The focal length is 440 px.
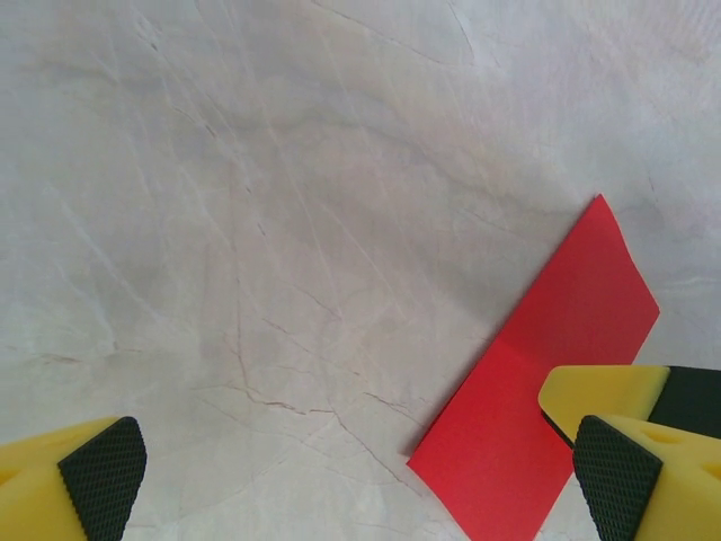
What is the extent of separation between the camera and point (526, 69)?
0.236 m

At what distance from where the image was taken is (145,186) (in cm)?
14.6

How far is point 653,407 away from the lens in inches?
4.66

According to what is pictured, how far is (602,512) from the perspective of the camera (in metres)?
0.084

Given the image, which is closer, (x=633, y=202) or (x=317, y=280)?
(x=317, y=280)

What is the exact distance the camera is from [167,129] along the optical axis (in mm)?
150

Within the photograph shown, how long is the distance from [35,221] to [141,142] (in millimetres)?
40

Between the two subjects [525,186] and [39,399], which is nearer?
[39,399]

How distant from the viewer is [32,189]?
0.131 meters

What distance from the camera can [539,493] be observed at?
0.744 ft

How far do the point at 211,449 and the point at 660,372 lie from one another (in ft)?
0.465

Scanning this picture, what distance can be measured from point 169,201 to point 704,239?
35.8cm

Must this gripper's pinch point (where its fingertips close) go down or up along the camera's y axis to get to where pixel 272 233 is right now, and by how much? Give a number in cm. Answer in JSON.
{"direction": "up", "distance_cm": 4.9}

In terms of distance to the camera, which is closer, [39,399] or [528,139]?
[39,399]

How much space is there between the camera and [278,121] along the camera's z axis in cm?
16.9

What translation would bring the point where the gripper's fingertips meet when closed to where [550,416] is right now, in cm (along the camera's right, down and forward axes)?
(6.3, 1.2, 5.0)

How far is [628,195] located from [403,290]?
17.9 centimetres

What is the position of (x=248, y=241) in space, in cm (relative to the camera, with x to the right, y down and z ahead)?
(-3.9, -1.1, 16.2)

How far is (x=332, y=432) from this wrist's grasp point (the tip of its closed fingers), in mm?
86

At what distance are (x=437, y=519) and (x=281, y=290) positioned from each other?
0.411ft

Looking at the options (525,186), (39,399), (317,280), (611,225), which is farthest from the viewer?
(611,225)

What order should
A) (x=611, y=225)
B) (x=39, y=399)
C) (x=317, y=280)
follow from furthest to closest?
(x=611, y=225)
(x=317, y=280)
(x=39, y=399)

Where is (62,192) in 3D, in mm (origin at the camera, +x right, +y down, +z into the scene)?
(-90, -25, 135)

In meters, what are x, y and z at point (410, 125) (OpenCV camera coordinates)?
(0.025, -0.066, 0.198)

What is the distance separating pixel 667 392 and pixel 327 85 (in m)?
0.157

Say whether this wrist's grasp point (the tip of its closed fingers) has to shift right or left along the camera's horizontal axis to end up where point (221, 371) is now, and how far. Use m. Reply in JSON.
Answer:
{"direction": "left", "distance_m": 0.047}

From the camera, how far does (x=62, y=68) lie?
13.6cm
